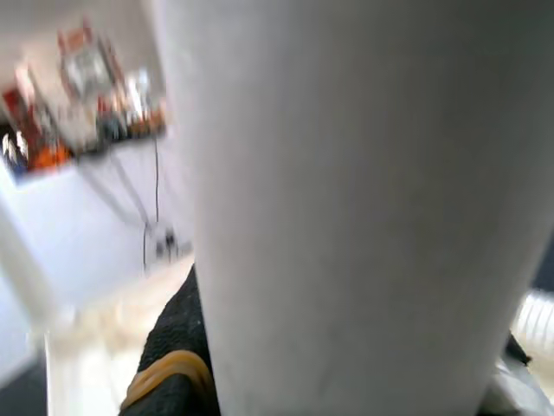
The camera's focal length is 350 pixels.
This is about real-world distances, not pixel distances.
The segment joining point column 184, row 315 and point column 187, row 93 has a length of 0.05 m.
The segment joining point column 294, row 192 and point column 252, row 349 has a length of 0.03 m.
The segment joining point column 179, row 372 and point column 85, row 312 has a length of 0.41 m.
